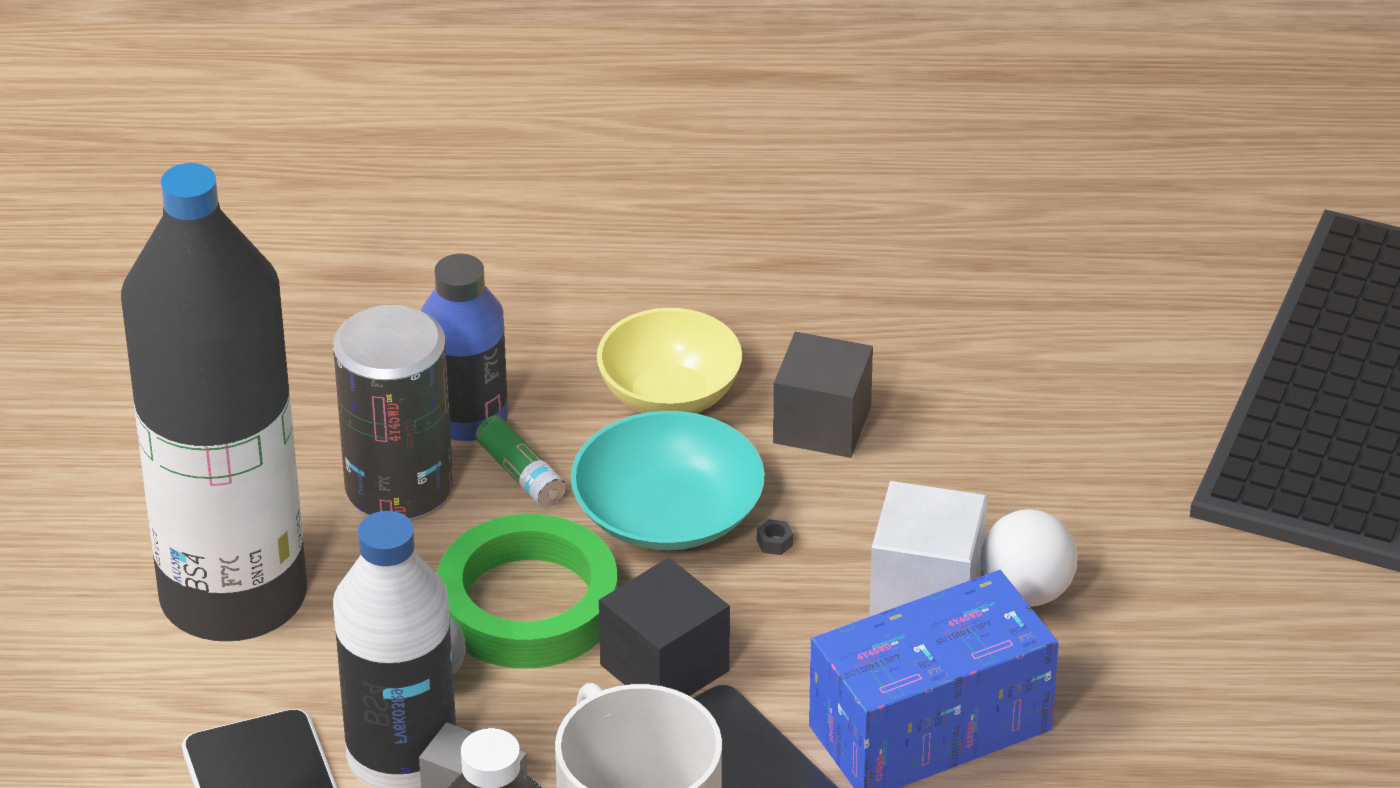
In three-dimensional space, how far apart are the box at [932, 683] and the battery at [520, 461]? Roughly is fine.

1 ft

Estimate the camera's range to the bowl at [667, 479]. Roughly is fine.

8 ft

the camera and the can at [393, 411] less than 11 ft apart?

Yes

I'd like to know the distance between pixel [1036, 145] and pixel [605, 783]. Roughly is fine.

2 ft

